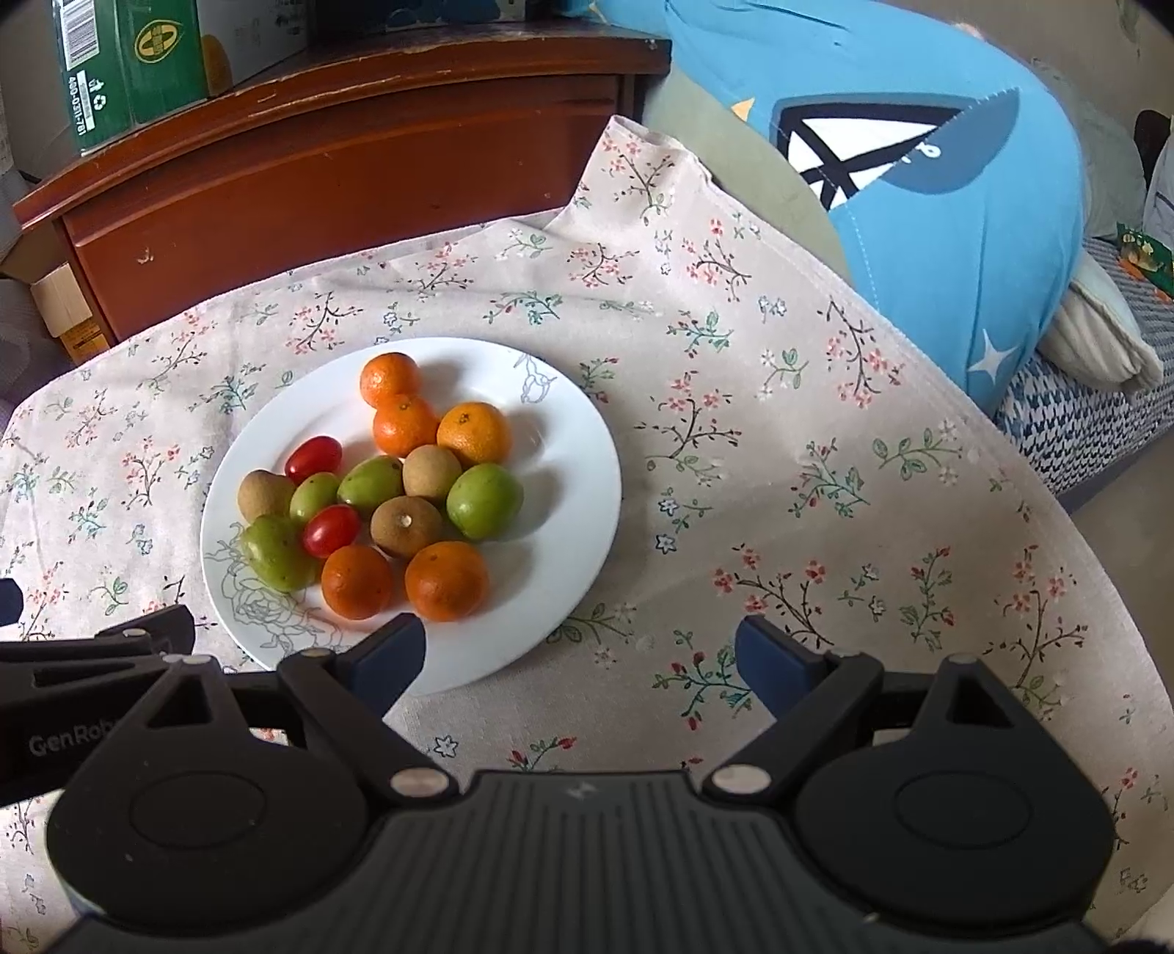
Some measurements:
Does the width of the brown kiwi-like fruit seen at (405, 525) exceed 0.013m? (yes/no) yes
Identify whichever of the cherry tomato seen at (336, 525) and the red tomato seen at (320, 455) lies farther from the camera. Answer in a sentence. Between the cherry tomato seen at (336, 525) and the red tomato seen at (320, 455), the object deeper in the scene is the red tomato.
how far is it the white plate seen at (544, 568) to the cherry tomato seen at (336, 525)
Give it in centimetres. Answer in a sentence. The 3D distance between the white plate seen at (544, 568) and the cherry tomato seen at (336, 525) comes to 8.8cm.
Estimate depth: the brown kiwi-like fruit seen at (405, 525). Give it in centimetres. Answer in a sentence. Looking through the camera, the brown kiwi-like fruit seen at (405, 525) is about 21.0cm away.
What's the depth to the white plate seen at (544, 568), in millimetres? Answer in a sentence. From where the picture was taken, the white plate seen at (544, 568) is about 224mm away.
